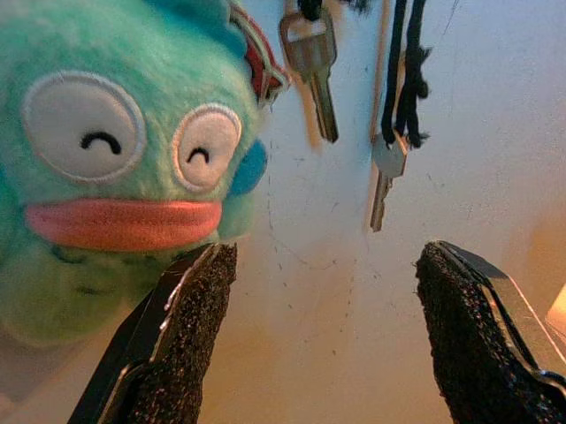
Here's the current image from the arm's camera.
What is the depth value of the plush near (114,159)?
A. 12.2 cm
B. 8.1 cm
B. 8.1 cm
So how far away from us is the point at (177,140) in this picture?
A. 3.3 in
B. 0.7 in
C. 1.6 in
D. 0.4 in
A. 3.3 in
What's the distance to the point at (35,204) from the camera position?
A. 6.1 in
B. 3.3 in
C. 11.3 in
B. 3.3 in
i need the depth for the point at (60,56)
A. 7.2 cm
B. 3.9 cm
A. 7.2 cm
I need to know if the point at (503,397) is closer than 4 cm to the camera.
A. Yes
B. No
B. No
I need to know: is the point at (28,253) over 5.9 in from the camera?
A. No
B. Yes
A. No
